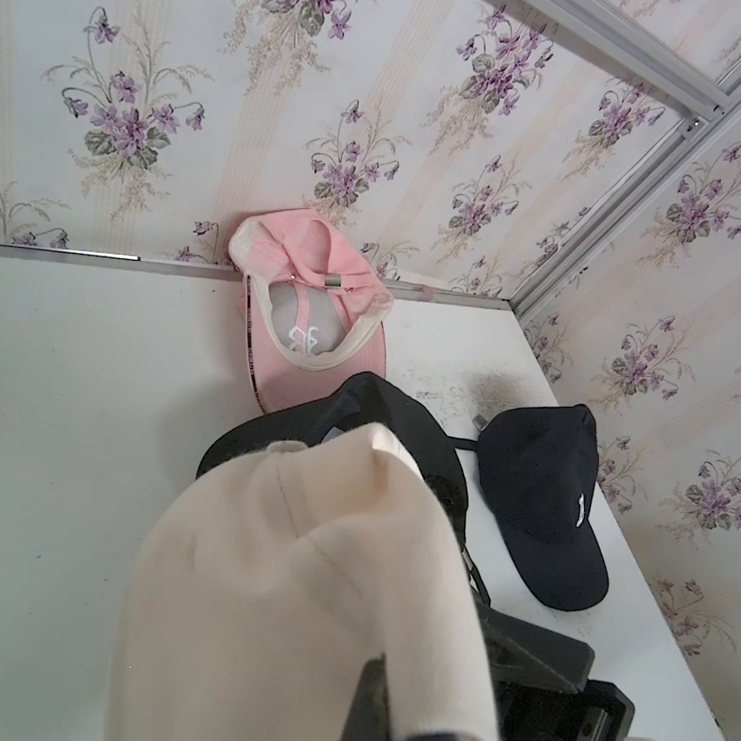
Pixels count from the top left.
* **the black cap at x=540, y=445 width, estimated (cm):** 11.9
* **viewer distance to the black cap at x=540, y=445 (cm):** 60.3
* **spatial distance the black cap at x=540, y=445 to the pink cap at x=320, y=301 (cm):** 31.2
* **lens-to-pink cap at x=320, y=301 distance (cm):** 64.0
